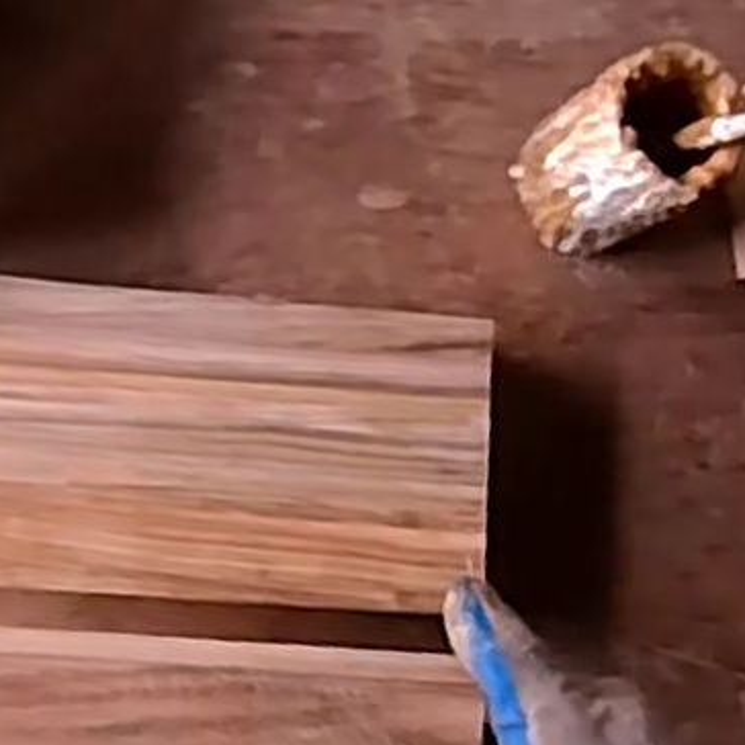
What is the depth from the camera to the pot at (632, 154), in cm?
61.6
